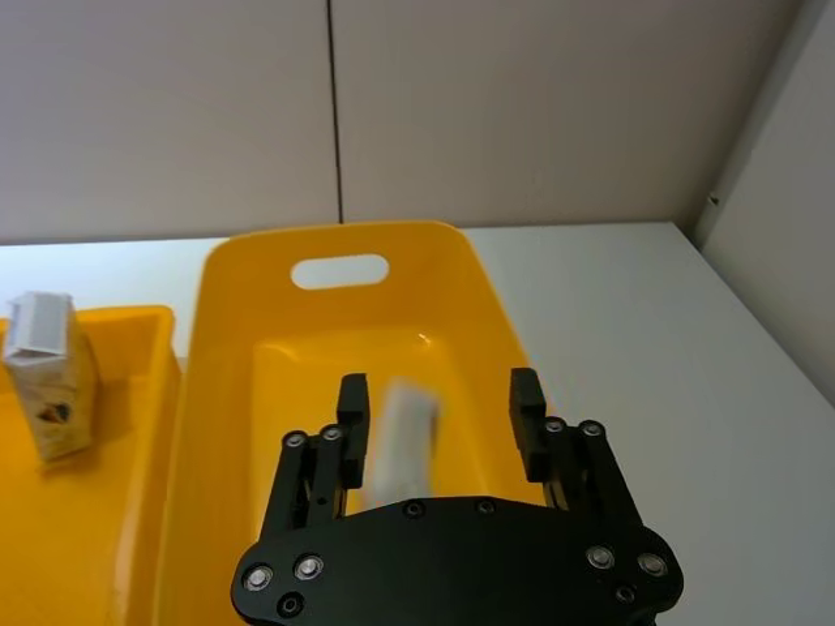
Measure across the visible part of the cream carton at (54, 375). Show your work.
Physical size: about 11.8 cm
Endpoints: (23, 294), (83, 448)
Apparent size = sqrt((83 - 23)^2 + (448 - 294)^2) = 165 px
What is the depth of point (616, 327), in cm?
50.0
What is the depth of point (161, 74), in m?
0.462
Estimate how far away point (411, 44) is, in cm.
47.1
